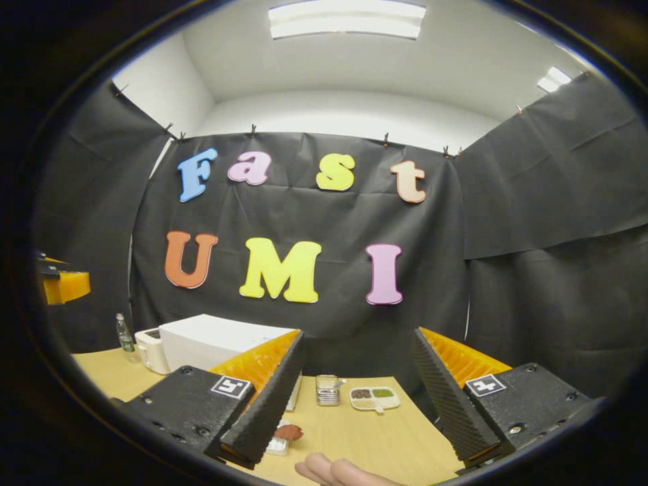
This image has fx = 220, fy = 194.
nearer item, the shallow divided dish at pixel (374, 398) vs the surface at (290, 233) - the shallow divided dish at pixel (374, 398)
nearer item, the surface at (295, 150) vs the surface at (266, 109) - the surface at (295, 150)
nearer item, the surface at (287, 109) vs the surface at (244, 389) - the surface at (244, 389)
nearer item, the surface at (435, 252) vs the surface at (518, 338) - the surface at (518, 338)
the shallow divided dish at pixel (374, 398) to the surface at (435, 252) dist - 80 cm
